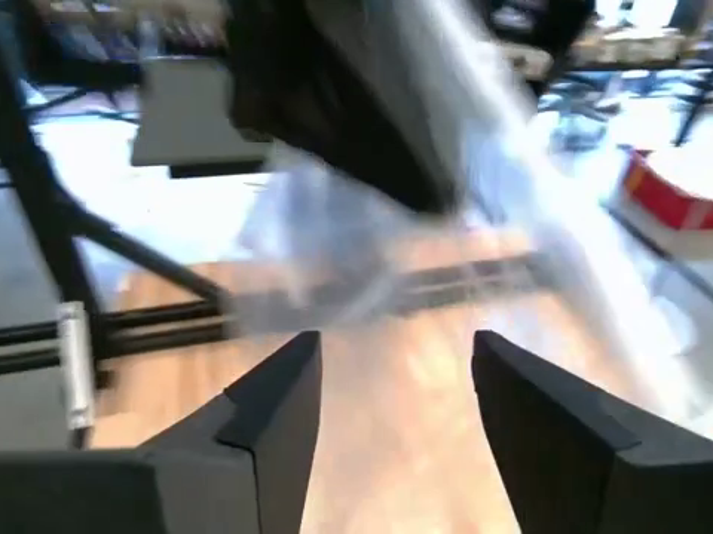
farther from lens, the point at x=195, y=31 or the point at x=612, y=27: point at x=612, y=27
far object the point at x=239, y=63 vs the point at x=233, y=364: point at x=233, y=364
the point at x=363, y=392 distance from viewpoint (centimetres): 63.0
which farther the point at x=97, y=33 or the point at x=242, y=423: point at x=97, y=33
